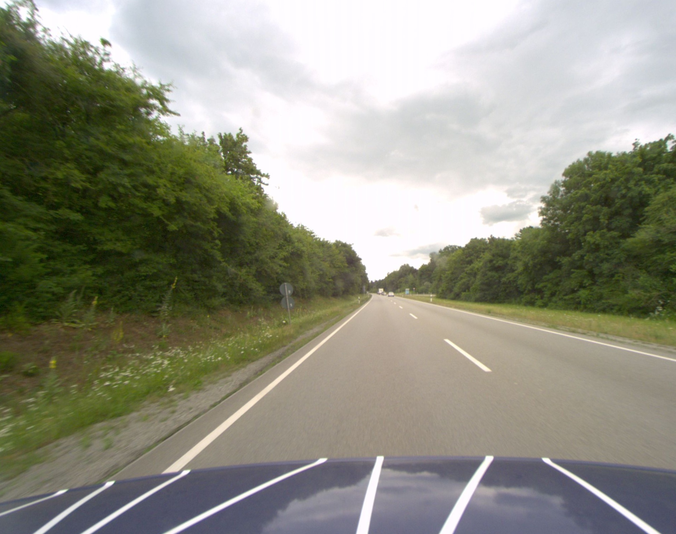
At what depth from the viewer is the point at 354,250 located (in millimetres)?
57273

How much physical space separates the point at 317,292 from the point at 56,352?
33.0 m

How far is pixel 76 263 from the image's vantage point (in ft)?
33.1

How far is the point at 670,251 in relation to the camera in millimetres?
17102

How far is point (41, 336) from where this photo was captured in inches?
318

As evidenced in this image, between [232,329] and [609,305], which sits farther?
[609,305]

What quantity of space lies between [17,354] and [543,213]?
38.1m

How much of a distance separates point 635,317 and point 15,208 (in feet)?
89.9

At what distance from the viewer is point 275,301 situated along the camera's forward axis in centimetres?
2387

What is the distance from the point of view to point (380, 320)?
1779cm

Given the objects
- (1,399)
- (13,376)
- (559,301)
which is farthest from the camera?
(559,301)

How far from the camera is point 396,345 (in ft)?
31.2

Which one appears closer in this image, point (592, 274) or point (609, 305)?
point (609, 305)

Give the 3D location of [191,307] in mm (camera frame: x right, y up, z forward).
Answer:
(-5917, -1732, 14249)

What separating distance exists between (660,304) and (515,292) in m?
20.2

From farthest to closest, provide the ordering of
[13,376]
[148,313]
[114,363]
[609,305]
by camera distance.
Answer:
[609,305], [148,313], [114,363], [13,376]

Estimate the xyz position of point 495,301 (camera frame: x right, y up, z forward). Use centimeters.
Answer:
(2146, -461, 4079)

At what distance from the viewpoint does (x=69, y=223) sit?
28.7 ft

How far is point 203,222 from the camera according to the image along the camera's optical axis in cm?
1216

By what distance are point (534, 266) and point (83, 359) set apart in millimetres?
34861

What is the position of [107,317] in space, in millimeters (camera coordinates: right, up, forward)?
(-6766, -1561, 10633)

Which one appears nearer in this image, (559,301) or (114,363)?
(114,363)

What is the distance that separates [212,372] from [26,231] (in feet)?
17.6
